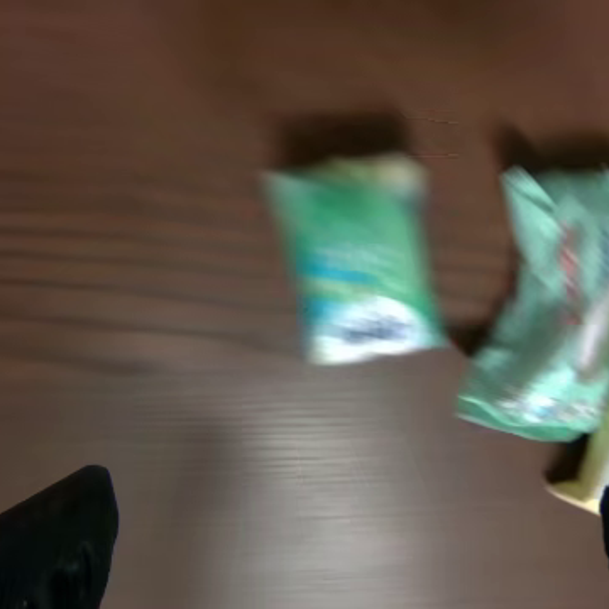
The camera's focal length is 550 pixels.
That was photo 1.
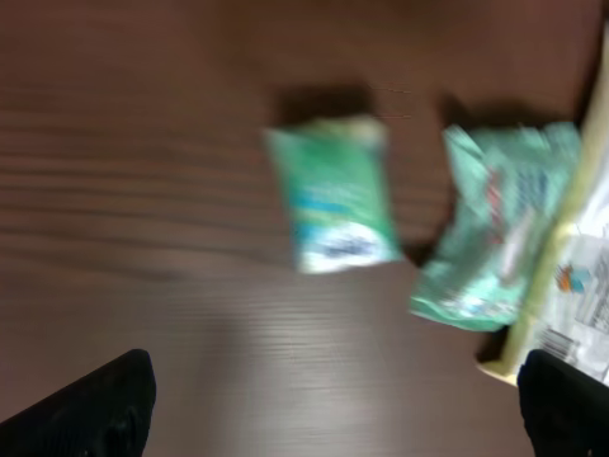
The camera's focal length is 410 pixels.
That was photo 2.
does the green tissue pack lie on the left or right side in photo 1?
right
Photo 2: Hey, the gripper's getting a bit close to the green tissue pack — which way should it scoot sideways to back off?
left
